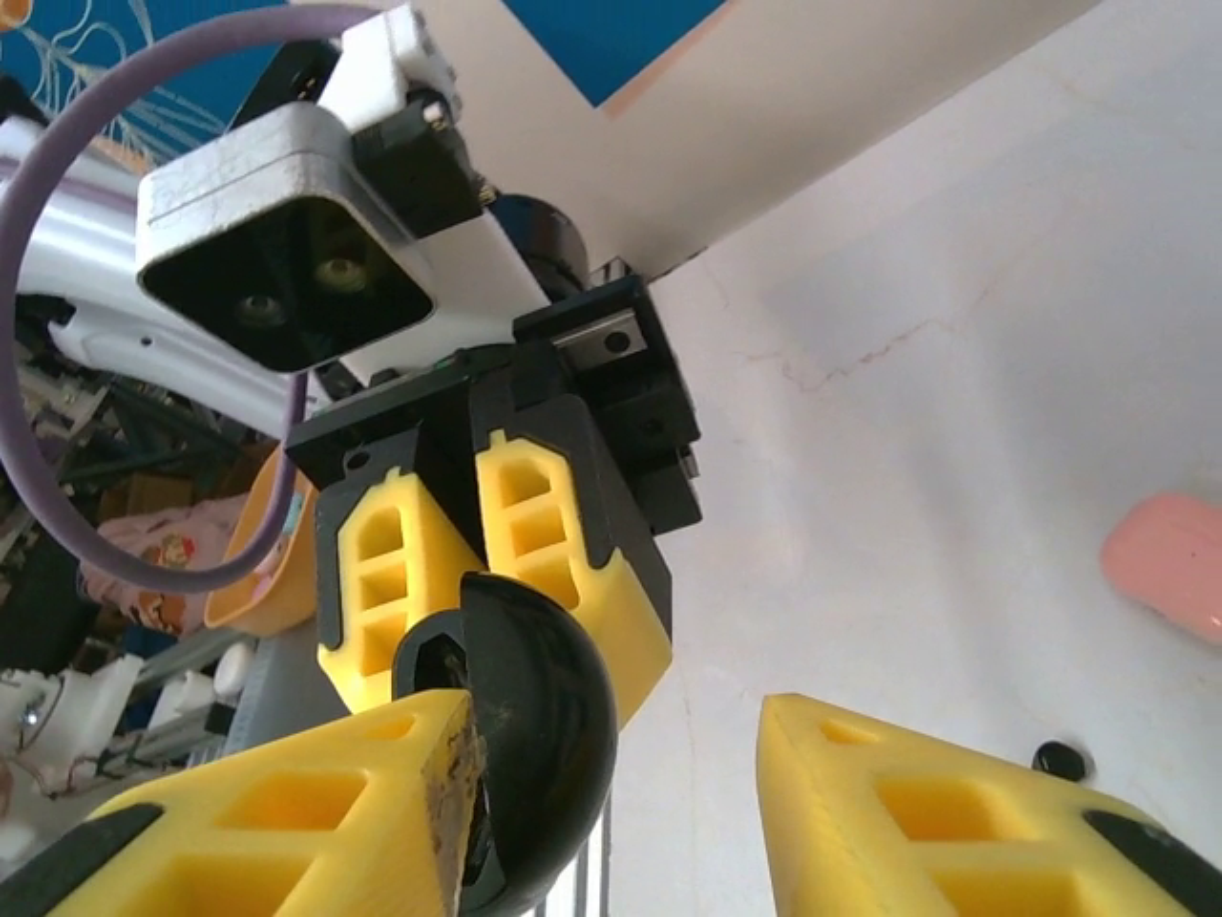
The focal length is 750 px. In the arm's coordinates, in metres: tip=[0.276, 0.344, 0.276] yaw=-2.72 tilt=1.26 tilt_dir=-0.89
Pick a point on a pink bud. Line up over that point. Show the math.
Pink bud: at (1169, 558)
Where the gripper would land: below the image
Offset right in the image ≈ 0.072 m
Offset up in the image ≈ 0.117 m
Image right, in the arm's axes = (cos(yaw), sin(yaw)) = (cos(-2.72), sin(-2.72)) = (-0.912, -0.409)
Image up, in the arm's axes = (-sin(yaw), cos(yaw)) = (0.409, -0.912)
Move = offset right × image right + offset up × image up = 0.072 × (-0.912, -0.409) + 0.117 × (0.409, -0.912) = (-0.018, -0.136) m
Goal = tip + move = (0.276, 0.344) + (-0.018, -0.136) = (0.258, 0.208) m
Length of the move = √((-0.018)² + (-0.136)²) = 0.137 m
Already lined up (within 0.02 m)? 0.137 ≥ 0.02, so no
